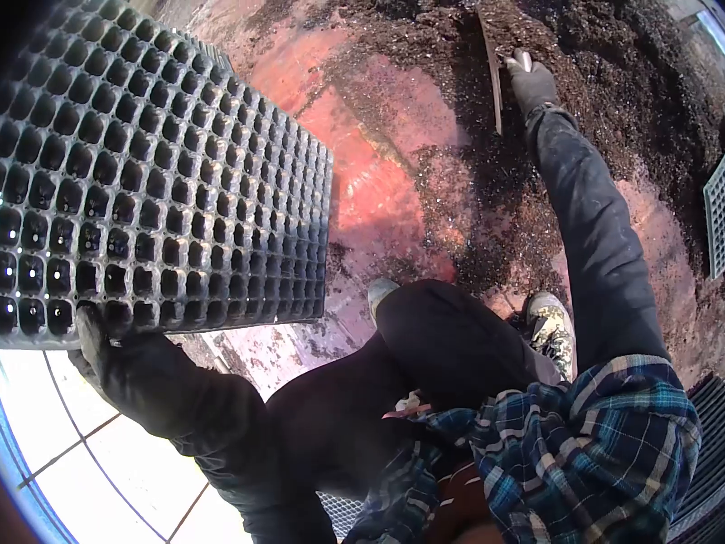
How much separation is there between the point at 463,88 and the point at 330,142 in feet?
1.008

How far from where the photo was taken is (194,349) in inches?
39.51

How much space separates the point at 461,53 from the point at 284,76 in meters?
0.444

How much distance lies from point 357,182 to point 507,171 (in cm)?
30.0

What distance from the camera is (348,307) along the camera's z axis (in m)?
0.650

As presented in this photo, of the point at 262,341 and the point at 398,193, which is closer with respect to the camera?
the point at 398,193

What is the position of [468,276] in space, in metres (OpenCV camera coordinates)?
(0.207, 0.008, 0.520)

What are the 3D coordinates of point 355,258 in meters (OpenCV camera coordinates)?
(-0.015, -0.030, 0.612)

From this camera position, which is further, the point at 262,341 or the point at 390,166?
the point at 262,341

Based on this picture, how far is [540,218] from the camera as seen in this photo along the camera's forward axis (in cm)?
43.3

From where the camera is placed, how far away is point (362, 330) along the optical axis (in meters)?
0.651

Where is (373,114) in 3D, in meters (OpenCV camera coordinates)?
(0.017, -0.325, 0.510)

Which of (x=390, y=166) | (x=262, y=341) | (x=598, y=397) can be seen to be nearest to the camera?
(x=598, y=397)

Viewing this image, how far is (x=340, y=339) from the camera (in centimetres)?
68.5

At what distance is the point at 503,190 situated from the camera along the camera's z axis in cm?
44.8

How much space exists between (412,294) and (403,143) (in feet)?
1.035

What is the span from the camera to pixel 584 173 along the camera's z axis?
0.646 feet

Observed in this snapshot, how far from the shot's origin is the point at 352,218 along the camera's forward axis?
1.933 feet

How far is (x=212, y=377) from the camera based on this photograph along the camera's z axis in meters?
0.193

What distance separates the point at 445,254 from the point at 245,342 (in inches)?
26.73

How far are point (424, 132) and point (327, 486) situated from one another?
2.001 feet

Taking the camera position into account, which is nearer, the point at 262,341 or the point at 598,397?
the point at 598,397

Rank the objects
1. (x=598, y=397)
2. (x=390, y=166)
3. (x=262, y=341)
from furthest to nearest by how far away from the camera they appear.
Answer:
(x=262, y=341)
(x=390, y=166)
(x=598, y=397)
